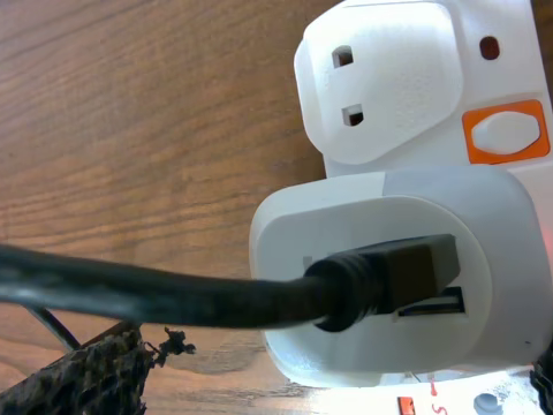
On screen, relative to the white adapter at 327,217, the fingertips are lower.
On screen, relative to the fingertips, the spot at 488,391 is lower.
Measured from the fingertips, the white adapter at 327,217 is 0.034 metres away.
